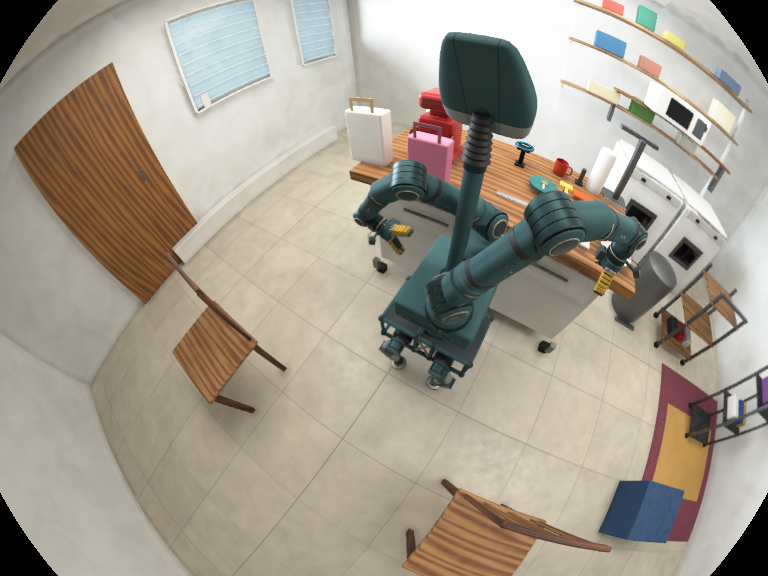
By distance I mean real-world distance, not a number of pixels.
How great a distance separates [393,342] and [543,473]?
1.286 m

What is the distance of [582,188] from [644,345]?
1576mm

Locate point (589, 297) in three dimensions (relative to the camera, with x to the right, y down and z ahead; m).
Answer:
(1.015, 0.047, 1.018)

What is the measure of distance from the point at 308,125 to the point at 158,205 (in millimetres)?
2219

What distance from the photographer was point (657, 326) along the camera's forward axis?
58.95 inches

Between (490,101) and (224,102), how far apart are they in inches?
112.42

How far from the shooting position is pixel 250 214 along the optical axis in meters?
2.562

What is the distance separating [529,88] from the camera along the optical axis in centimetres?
31.1

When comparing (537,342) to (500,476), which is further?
(537,342)

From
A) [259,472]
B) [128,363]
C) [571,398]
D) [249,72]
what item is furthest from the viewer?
[249,72]

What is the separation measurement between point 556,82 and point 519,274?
2631 mm

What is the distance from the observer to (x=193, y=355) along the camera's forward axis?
1.181m

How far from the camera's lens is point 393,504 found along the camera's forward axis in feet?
3.694

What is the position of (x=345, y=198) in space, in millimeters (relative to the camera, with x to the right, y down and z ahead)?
(-392, -912, 2549)

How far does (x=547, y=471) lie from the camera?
111.4 centimetres

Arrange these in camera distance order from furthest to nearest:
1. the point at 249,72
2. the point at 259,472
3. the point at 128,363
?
the point at 249,72, the point at 128,363, the point at 259,472

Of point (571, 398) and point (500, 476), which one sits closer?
point (500, 476)

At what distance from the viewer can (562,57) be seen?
5.109 feet

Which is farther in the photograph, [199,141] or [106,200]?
[199,141]

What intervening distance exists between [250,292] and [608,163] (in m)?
2.641

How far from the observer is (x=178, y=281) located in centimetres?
212.3

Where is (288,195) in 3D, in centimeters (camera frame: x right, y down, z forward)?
(-106.8, -103.5, 267.8)

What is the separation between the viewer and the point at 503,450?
4.076 feet
